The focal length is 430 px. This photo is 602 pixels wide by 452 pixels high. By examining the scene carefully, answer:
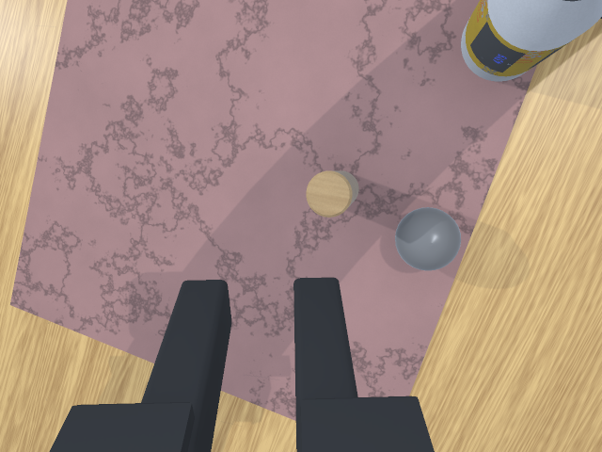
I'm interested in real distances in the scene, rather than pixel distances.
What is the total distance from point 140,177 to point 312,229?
0.136 metres

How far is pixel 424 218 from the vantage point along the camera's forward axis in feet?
0.835

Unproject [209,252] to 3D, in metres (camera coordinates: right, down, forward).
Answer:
(-0.069, 0.020, 0.319)

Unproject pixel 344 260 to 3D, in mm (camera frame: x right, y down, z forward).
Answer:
(31, 24, 301)

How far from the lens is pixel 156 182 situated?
0.320m

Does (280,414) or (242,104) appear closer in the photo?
(242,104)

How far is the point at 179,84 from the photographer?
12.08 inches

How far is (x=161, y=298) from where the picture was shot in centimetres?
33.1

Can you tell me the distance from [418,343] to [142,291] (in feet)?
0.692

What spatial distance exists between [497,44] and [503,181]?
94 millimetres

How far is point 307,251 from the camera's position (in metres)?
0.305

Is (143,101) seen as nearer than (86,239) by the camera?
Yes

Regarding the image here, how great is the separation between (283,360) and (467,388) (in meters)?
0.131

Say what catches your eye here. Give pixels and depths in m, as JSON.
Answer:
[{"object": "ball", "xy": [428, 238], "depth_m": 0.250}, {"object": "cylinder", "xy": [331, 192], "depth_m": 0.228}, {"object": "bottle", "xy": [522, 33], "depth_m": 0.188}]

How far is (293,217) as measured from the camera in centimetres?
30.4

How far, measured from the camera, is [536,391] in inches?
11.37

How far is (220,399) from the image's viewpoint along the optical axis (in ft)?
1.096

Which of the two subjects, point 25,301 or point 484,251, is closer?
point 484,251
